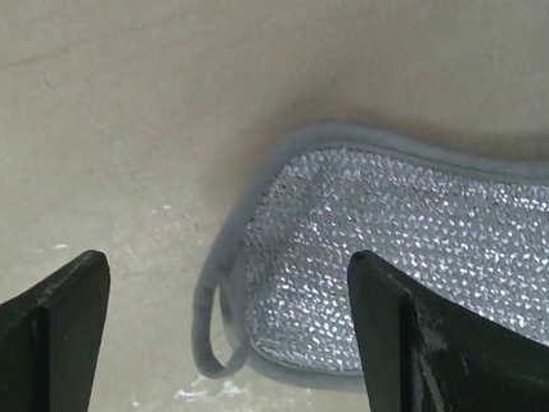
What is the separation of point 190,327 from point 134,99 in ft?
0.278

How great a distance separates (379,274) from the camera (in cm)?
12.4

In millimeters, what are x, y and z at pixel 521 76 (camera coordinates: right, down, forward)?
(74, -39, 172)

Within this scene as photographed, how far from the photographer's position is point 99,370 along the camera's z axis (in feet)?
0.707

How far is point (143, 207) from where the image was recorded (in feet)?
0.648

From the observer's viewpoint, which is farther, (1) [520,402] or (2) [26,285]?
(2) [26,285]

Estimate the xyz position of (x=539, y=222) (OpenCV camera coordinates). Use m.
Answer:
(0.083, 0.005, 0.181)

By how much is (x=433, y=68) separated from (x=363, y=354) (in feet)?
0.298

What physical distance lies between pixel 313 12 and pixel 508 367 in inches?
5.13

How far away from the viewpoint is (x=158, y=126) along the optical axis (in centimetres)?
19.0

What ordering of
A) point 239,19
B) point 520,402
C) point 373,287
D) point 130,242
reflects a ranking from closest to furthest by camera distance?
point 520,402 < point 373,287 < point 239,19 < point 130,242

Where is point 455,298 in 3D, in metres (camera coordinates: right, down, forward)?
(0.060, 0.030, 0.190)

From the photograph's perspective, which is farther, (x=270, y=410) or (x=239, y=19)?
(x=270, y=410)

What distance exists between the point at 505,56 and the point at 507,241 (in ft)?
0.189

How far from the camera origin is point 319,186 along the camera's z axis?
7.36 inches

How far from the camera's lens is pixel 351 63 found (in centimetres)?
17.7

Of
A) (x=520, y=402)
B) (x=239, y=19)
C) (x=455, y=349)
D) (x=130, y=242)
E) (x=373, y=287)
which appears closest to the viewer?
(x=520, y=402)

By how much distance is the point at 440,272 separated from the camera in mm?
189

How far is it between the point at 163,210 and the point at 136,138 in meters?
0.027

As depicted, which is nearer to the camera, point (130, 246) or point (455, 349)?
point (455, 349)

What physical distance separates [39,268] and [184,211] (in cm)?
6.4

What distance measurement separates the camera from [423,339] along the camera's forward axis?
0.309 ft

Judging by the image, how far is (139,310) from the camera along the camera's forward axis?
0.680 feet
